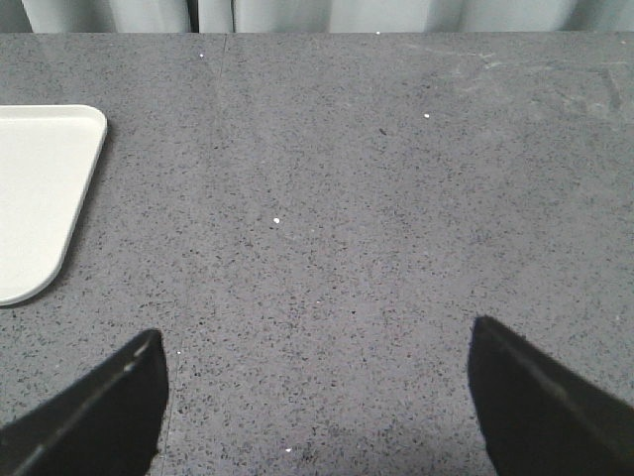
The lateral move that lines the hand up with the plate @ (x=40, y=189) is 23.4 cm to the left.
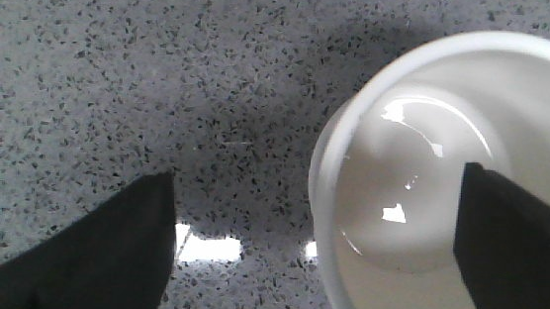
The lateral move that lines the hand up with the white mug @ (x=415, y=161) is 4.3 cm to the right.
